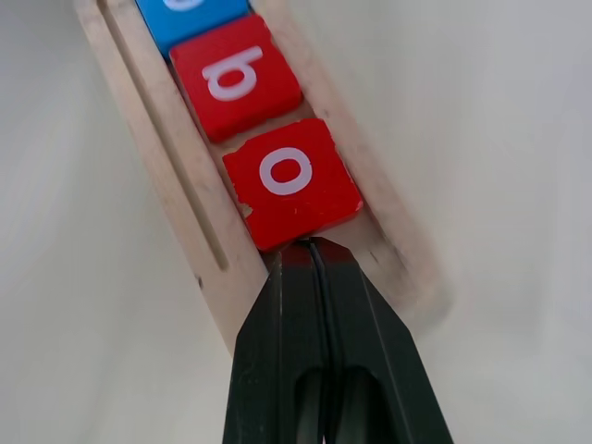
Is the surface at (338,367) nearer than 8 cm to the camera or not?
Yes.
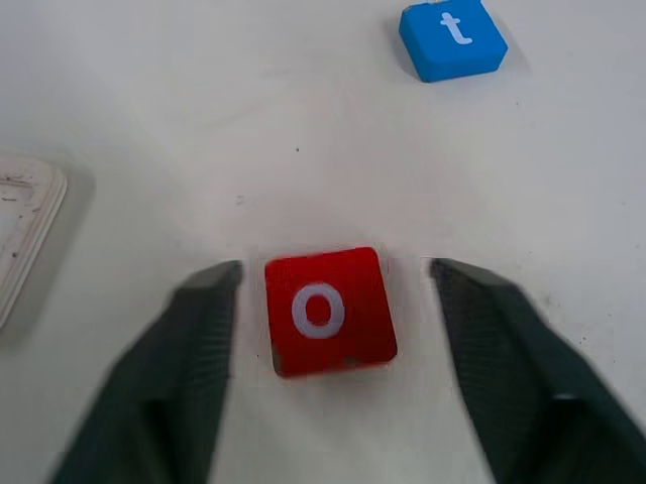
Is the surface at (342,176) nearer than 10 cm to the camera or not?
No.
